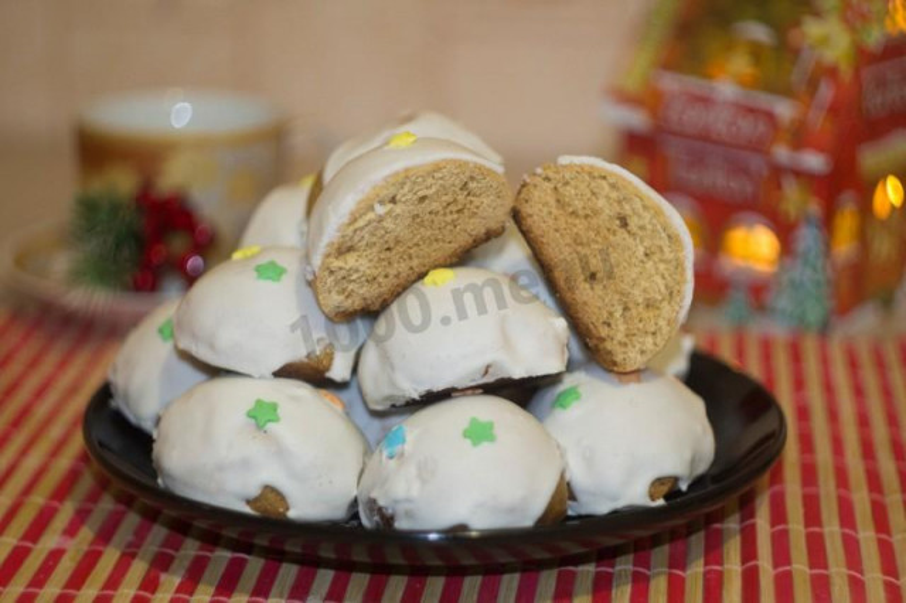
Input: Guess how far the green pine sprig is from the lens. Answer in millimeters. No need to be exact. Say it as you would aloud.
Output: Seven hundred three millimetres.
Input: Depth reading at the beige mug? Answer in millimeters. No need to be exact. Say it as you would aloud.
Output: Seven hundred thirteen millimetres.
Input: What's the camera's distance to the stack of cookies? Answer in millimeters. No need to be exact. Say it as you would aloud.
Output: Four hundred eighty-five millimetres.
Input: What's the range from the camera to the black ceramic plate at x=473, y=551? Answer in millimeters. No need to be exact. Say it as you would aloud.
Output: Four hundred fifty-two millimetres.
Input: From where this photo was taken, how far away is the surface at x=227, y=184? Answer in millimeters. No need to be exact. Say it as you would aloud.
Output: Seven hundred twenty-six millimetres.
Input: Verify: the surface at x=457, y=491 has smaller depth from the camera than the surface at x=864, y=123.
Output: Yes.
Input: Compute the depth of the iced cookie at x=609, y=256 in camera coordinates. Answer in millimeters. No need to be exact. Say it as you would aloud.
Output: Five hundred seven millimetres.
